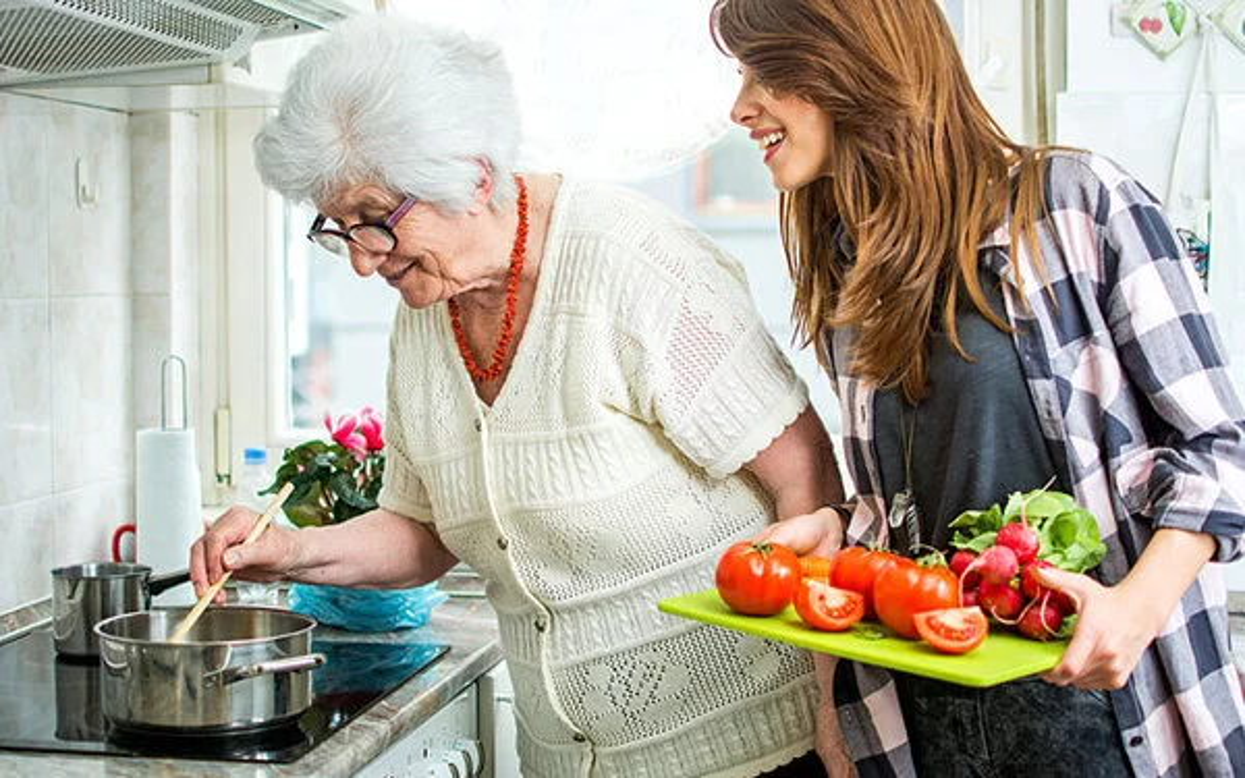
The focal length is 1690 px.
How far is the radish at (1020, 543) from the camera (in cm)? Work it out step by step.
Opposite edges: (998, 530), (1036, 560)
Real size ≈ 3.8 cm
Size in pixels = sqrt((1036 - 998)^2 + (560 - 530)^2) = 48 px
Distance = focal length * real size / size in pixels = 1690 * 3.8 / 48 = 133.8 cm
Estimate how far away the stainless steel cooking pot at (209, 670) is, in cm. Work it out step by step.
Opposite edges: (99, 670), (323, 664)
Real size ≈ 22.1 cm
Size in pixels = sqrt((323 - 99)^2 + (670 - 664)^2) = 224 px
Distance = focal length * real size / size in pixels = 1690 * 22.1 / 224 = 166.7 cm
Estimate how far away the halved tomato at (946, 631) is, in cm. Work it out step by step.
Opposite edges: (916, 631), (989, 625)
Real size ≈ 5.5 cm
Size in pixels = sqrt((989 - 916)^2 + (631 - 625)^2) = 73 px
Distance = focal length * real size / size in pixels = 1690 * 5.5 / 73 = 127.3 cm
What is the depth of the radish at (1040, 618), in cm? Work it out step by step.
Opposite edges: (1016, 621), (1064, 621)
Real size ≈ 3.6 cm
Size in pixels = 1064 - 1016 = 48 px
Distance = focal length * real size / size in pixels = 1690 * 3.6 / 48 = 126.8 cm
